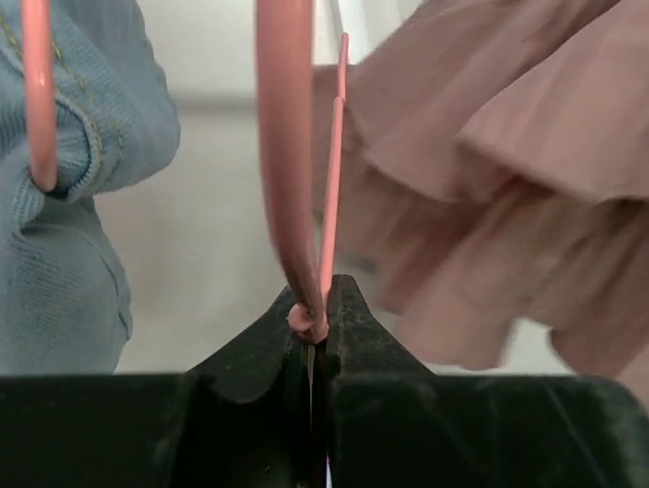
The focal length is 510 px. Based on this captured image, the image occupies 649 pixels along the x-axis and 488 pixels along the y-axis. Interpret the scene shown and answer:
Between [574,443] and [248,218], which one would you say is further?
[248,218]

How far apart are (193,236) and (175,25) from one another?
8.20 inches

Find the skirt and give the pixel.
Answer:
(561, 155)

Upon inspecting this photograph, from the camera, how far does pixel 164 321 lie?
1.297 ft

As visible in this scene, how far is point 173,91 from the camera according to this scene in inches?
17.84

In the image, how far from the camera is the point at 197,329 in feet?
1.32

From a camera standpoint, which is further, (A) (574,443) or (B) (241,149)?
(B) (241,149)

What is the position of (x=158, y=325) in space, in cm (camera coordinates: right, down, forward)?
(-12.6, 6.2, 39.3)

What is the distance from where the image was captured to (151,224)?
16.26 inches

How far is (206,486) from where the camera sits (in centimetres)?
4.8

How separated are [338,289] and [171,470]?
0.295ft

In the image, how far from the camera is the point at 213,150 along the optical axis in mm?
451

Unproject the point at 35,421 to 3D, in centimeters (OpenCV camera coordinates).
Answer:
(-1.8, 1.1, 3.3)

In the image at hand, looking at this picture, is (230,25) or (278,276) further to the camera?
(230,25)

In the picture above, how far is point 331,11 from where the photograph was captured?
21.53 inches

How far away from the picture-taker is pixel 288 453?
0.08m

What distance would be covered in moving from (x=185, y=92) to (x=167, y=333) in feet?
0.70
